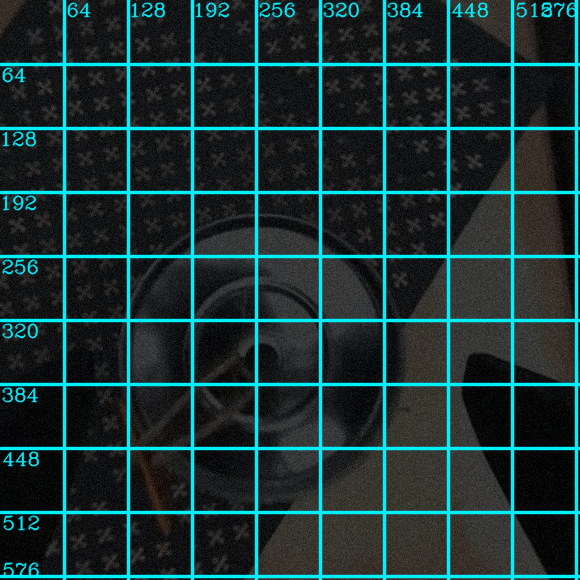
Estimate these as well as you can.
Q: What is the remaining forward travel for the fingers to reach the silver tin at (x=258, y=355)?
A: 0.026 m
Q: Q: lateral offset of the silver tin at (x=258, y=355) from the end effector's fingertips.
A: 0.005 m left
